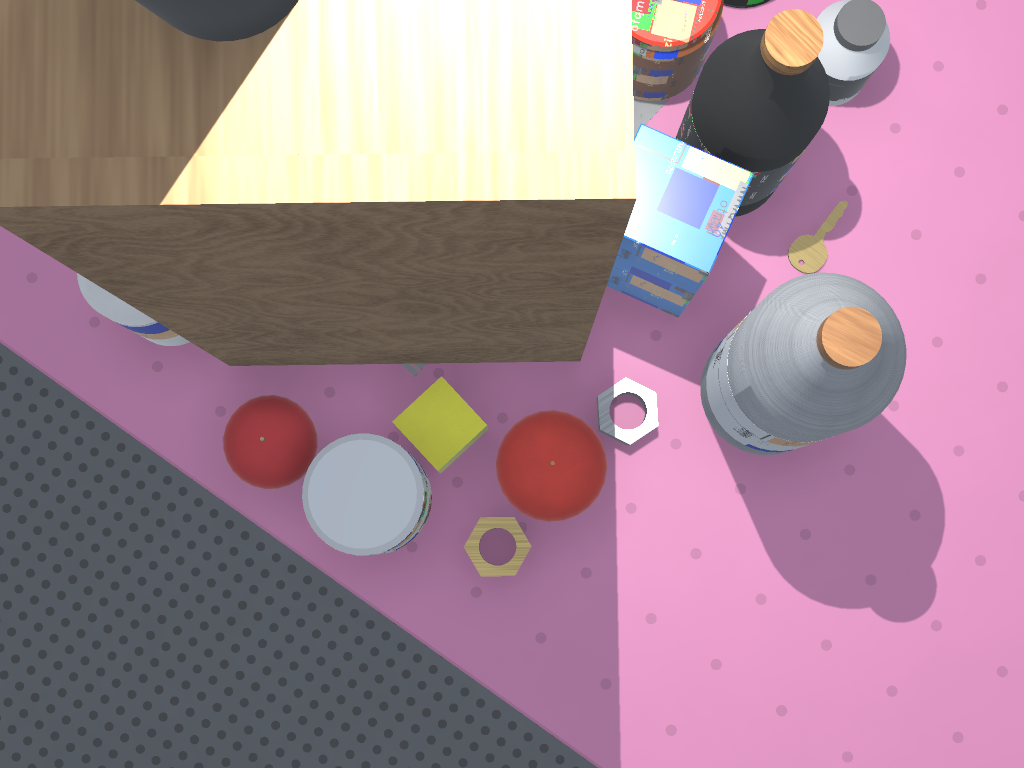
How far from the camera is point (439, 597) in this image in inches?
46.94

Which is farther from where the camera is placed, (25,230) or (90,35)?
(25,230)

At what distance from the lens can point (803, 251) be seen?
1208 millimetres

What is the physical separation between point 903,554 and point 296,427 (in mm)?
409

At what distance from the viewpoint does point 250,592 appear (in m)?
1.969

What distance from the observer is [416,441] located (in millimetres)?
1158

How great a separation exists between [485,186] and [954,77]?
2.226 feet

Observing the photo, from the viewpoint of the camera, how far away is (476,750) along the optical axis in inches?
76.90

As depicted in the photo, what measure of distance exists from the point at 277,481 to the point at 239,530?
0.837 m

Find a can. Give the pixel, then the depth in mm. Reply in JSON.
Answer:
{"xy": [366, 495], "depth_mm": 1088}

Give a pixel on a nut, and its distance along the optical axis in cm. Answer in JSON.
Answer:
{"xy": [475, 546], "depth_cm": 117.5}

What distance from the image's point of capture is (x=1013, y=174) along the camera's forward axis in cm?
121.6

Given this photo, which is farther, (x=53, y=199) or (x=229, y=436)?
(x=229, y=436)

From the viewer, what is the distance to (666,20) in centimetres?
109.1

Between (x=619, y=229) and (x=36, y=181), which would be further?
(x=619, y=229)

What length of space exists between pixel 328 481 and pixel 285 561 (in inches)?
35.57

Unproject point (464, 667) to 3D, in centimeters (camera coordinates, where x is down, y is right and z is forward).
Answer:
(18.7, -3.1, 118.8)

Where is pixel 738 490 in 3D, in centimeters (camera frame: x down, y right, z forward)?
(7.1, 15.1, 119.8)

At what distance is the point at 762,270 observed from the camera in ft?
3.972
